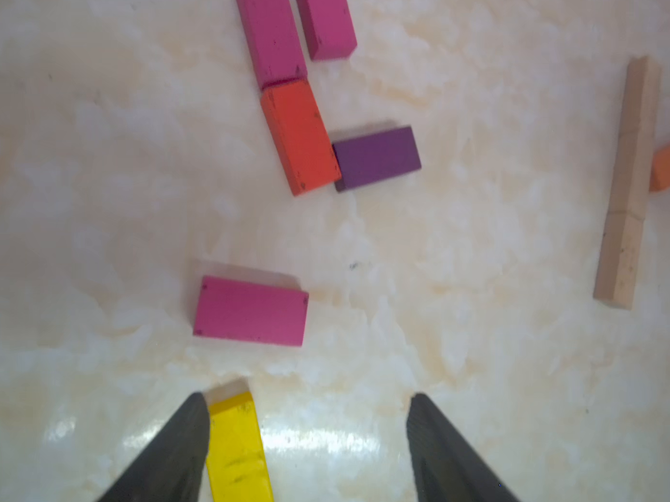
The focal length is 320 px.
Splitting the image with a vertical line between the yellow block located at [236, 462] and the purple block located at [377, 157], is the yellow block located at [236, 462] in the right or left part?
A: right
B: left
B: left
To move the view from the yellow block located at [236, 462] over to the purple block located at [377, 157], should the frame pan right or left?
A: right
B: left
A: right
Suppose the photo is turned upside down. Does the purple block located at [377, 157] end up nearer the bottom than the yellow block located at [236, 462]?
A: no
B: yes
B: yes
